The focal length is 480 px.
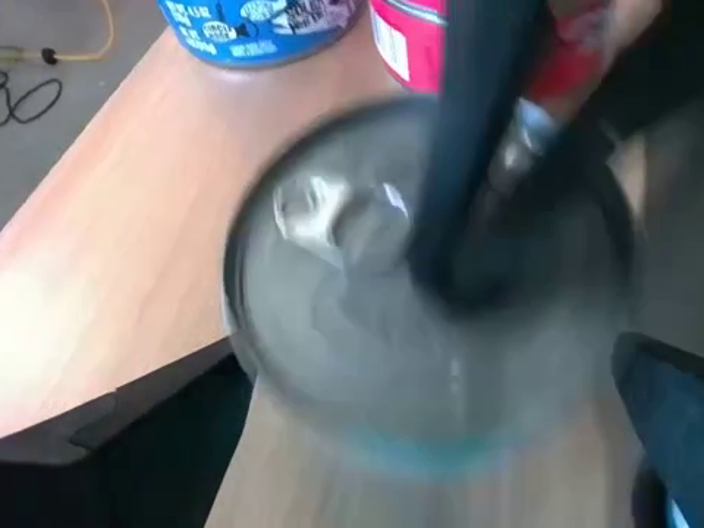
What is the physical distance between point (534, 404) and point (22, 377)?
0.439 feet

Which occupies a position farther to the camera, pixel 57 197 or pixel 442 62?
pixel 57 197

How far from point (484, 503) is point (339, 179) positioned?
7.4 centimetres

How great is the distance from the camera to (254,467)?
108 mm

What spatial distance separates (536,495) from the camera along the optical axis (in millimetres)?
94

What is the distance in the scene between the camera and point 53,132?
5.953 feet

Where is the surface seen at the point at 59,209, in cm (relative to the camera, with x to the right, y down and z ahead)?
(-9.7, -1.8, 16.6)

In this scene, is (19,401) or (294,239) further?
(19,401)

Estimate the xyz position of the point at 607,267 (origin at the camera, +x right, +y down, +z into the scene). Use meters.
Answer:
(0.048, 0.001, 0.085)

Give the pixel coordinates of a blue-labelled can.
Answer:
(258,22)

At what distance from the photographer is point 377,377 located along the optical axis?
83mm

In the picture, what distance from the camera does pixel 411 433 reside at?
78 mm

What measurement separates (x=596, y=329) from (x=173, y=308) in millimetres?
109

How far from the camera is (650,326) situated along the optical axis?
24.4 cm

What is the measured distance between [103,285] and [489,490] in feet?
0.396

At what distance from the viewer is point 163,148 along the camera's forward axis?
0.173 m

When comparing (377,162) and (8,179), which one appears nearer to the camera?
(377,162)

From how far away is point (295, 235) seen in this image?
0.320ft
